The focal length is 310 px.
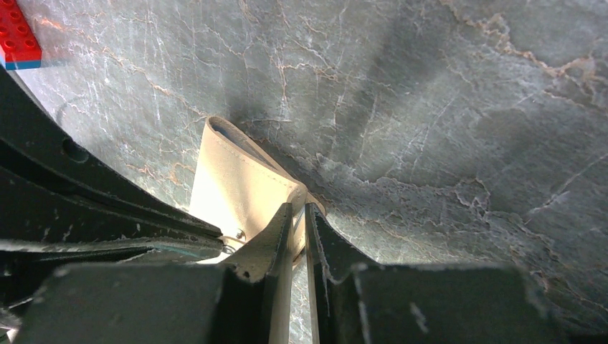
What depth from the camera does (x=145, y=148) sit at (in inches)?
10.25

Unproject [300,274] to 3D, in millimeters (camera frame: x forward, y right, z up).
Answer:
(184, -1, -60)

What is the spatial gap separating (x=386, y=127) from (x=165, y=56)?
0.494 feet

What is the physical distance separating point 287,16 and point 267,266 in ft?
0.333

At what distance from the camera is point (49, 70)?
35.4cm

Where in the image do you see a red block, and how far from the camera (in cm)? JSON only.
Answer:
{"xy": [16, 30], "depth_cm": 33.2}

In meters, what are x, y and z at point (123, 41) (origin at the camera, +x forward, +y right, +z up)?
(0.220, -0.128, 0.094)

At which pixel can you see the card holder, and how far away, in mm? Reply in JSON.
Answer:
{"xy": [236, 185], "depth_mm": 163}

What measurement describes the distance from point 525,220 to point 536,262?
1.5 centimetres

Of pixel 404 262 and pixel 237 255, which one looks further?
pixel 404 262

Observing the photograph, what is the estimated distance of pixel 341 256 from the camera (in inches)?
3.23

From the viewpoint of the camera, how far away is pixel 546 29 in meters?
0.079

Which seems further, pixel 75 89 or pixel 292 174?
pixel 75 89

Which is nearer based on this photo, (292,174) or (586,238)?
(586,238)

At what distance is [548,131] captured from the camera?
0.281ft

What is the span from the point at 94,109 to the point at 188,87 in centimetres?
18.2

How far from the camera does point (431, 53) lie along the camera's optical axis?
97 millimetres

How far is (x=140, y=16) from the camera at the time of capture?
195 millimetres

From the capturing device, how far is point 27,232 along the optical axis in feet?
0.260
